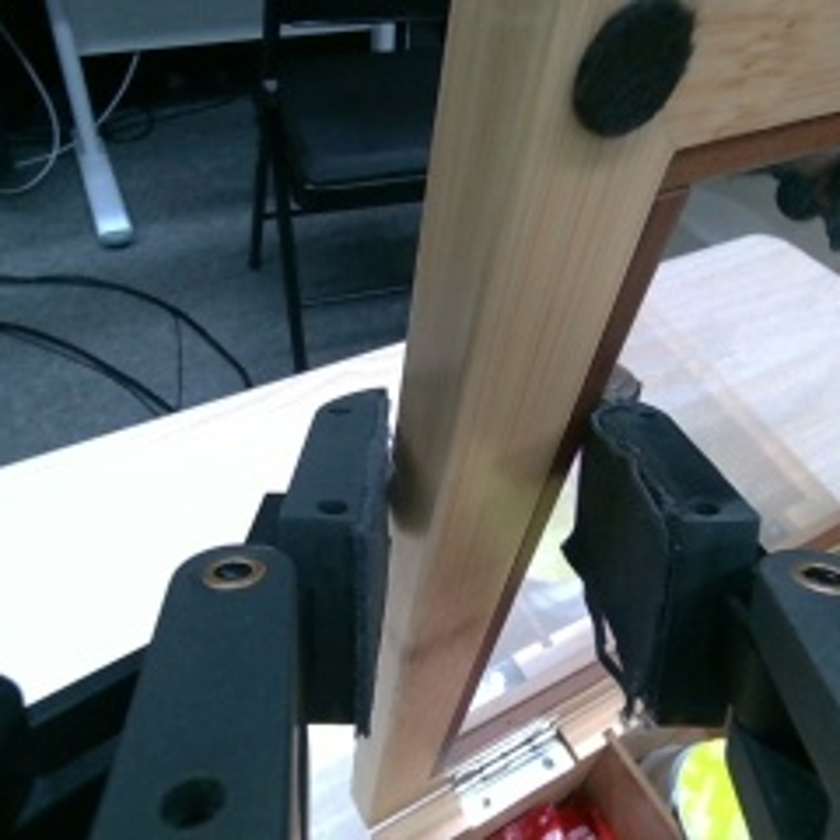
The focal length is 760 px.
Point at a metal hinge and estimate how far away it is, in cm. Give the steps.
Pixel: (530, 761)
Edge pixels: (461, 800), (563, 739)
Apparent size = √((563 - 461)² + (800 - 739)²) = 119 px
Actual size ≈ 3.7 cm
Distance from the camera = focal length · actual size / apparent size = 760 · 3.7 / 119 = 23.6 cm
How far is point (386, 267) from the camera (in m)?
1.63
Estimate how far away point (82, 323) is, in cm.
142.0
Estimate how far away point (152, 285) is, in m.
1.51
